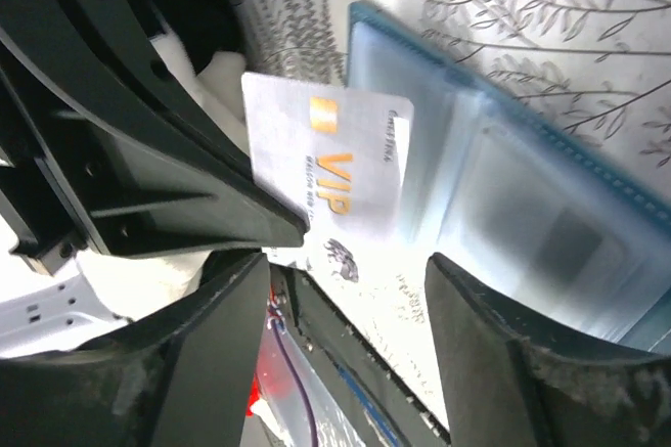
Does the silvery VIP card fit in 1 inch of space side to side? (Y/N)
N
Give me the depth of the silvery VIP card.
I'd say 5.7 inches.
